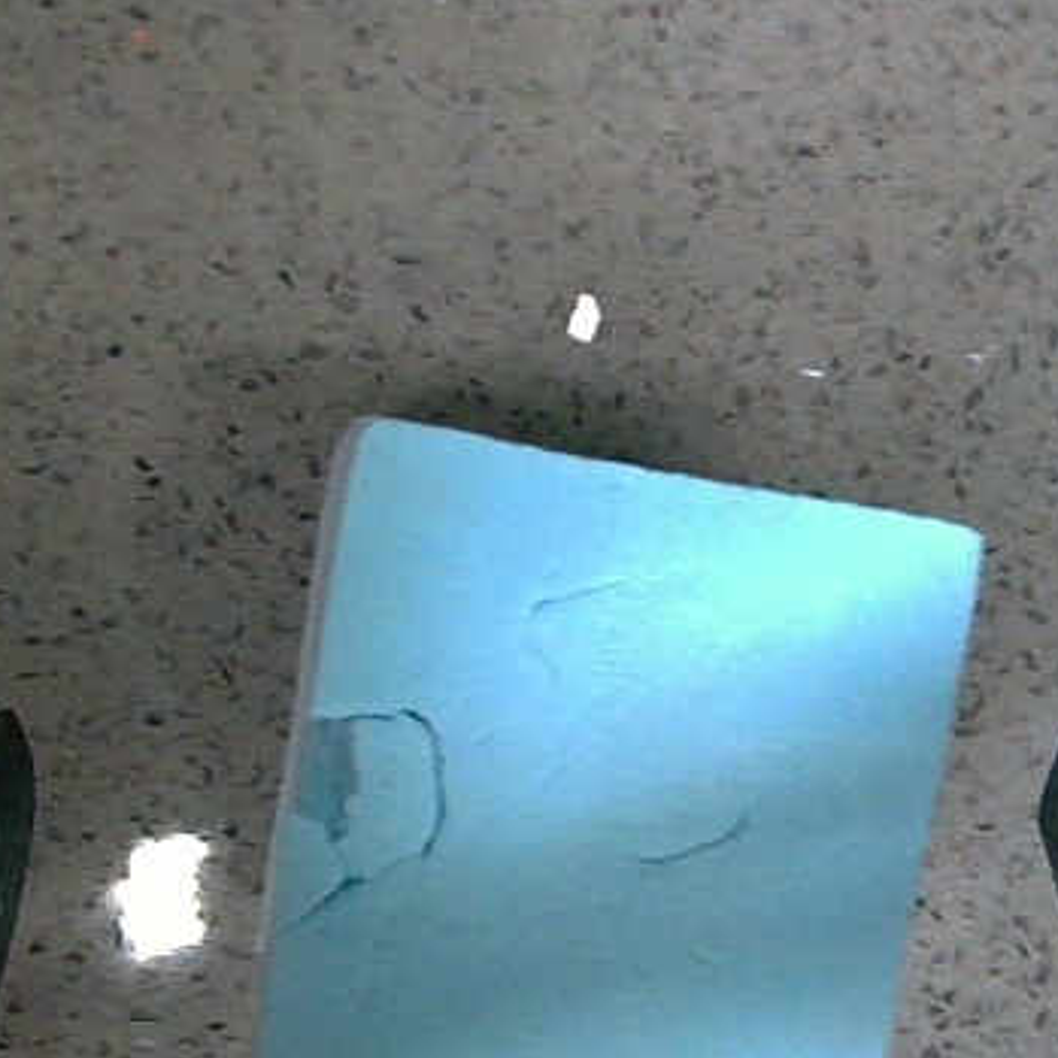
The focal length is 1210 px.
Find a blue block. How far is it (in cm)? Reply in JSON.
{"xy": [619, 747], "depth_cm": 10.5}
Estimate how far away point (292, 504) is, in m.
0.160
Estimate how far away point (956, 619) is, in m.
0.109
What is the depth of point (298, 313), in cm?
16.0
